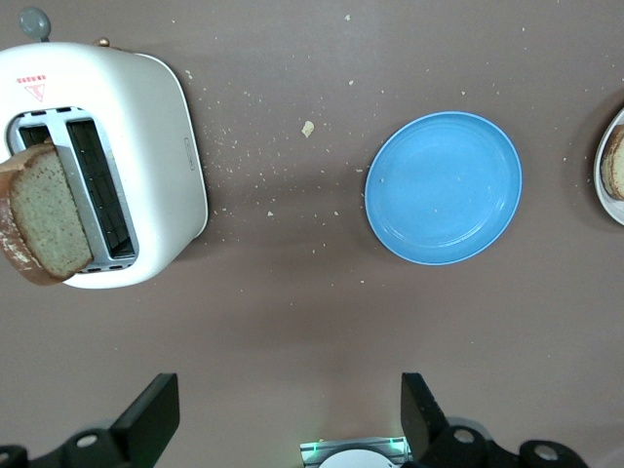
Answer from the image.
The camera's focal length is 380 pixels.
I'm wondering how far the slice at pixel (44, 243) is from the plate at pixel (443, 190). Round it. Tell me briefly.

It comes to 44 cm.

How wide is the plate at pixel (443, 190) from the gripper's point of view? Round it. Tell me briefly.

Looks like 20 cm.

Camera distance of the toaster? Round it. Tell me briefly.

Approximately 31 cm.

